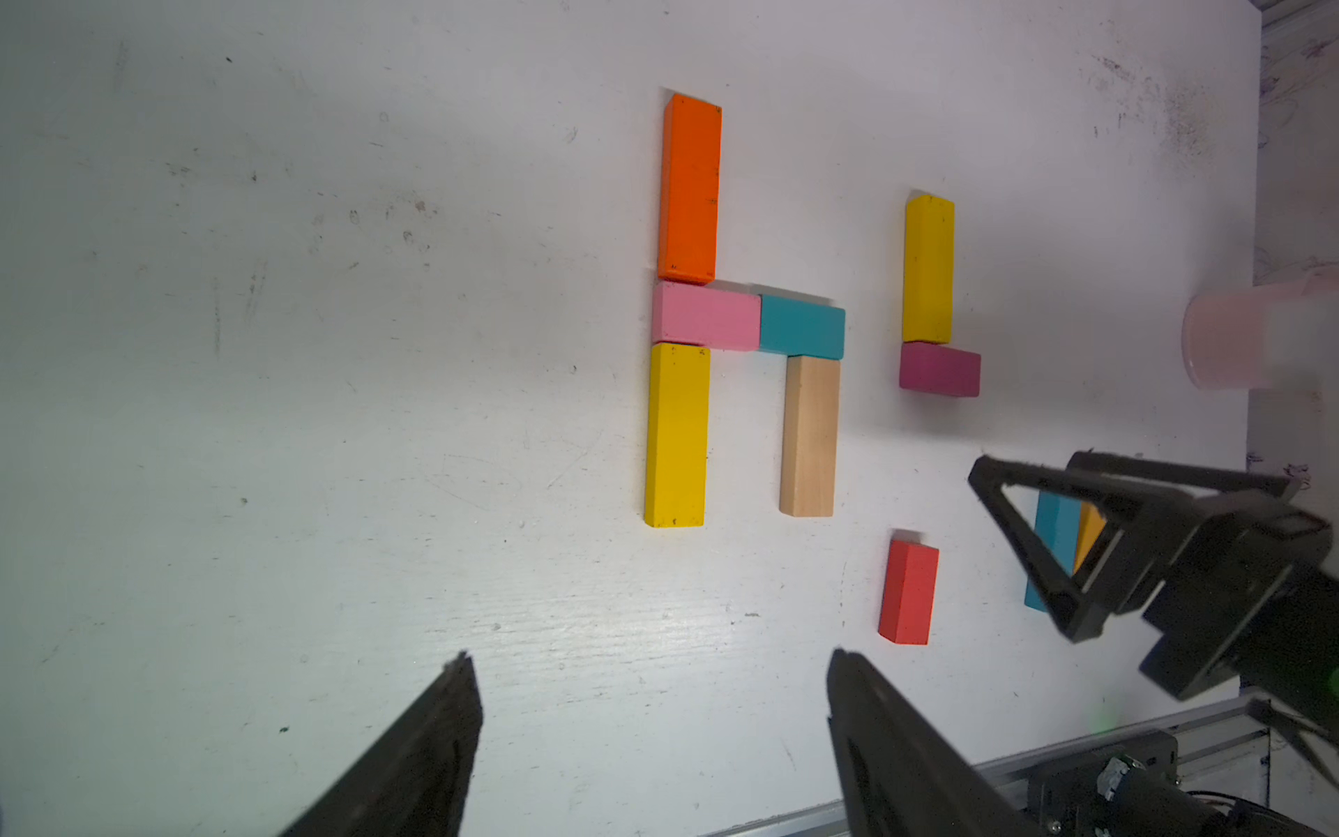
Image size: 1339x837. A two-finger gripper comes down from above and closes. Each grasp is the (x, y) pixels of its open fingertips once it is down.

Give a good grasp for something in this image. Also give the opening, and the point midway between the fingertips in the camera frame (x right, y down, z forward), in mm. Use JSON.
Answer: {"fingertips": [[734, 373], [743, 278]], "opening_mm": 51, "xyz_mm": [43, -46, 266]}

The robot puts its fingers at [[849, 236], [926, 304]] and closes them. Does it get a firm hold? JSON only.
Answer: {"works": false, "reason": "finger_hits_object"}

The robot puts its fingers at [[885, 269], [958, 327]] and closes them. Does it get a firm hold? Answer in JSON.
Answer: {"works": true}

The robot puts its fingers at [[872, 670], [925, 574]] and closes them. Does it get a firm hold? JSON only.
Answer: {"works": false, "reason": "slips"}

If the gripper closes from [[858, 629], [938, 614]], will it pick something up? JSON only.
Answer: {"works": true}

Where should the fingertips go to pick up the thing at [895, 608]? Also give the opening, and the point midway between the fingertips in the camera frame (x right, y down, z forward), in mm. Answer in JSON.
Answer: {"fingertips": [[858, 631], [945, 548]], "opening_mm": 87, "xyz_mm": [160, 109, 313]}

